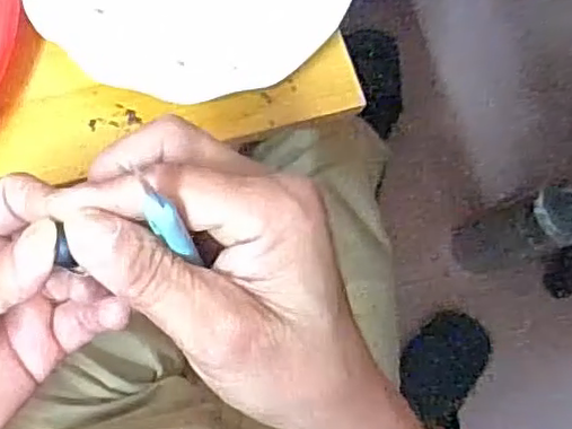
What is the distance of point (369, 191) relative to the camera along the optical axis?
24.31 inches

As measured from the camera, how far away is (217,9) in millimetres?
399

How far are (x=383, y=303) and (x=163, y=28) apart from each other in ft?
0.876

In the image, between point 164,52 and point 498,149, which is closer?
point 164,52

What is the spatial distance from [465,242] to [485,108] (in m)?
0.167

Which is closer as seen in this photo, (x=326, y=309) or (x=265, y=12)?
(x=326, y=309)

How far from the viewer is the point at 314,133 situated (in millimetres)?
604

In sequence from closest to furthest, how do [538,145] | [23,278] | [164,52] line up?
[23,278], [164,52], [538,145]

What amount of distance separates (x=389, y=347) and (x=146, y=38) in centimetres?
28.9

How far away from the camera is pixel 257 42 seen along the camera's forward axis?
393mm

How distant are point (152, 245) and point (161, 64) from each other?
0.597 feet

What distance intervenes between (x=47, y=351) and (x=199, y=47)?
0.191 m

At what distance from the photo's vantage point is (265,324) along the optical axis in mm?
224

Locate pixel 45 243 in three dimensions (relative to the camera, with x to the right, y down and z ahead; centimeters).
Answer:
(-8.2, 1.0, 22.9)

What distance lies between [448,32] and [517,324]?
378 millimetres

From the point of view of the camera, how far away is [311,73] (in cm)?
40.6

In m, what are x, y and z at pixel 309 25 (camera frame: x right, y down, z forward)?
(0.011, -0.103, 0.396)

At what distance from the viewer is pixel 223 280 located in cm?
22.9

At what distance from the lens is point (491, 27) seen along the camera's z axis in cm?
90.9

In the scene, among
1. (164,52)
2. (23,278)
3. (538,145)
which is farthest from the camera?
(538,145)

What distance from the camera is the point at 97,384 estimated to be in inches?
16.30

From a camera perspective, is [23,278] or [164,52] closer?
[23,278]

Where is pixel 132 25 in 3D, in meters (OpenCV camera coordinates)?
(-0.086, -0.106, 0.385)
